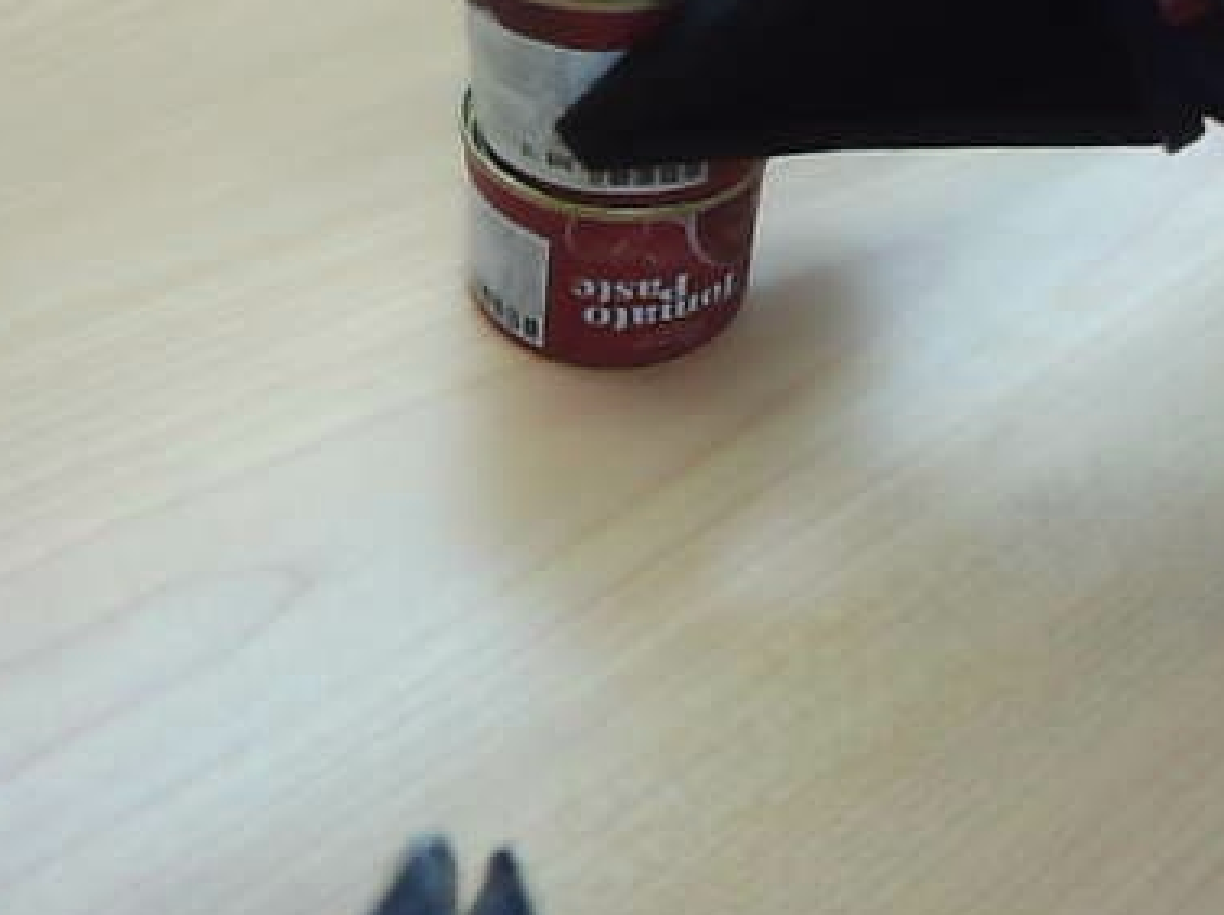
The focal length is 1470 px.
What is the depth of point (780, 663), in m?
0.22
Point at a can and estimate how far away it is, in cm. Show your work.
Location: (586, 280)
Edge pixels: (473, 217), (744, 284)
Size in pixels = √((744 - 473)² + (284 - 217)²) = 279 px
Actual size ≈ 4.9 cm
Distance from the camera = focal length × actual size / size in pixels = 1470 × 4.9 / 279 = 25.8 cm
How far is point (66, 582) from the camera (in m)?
0.22
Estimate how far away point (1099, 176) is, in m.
0.30
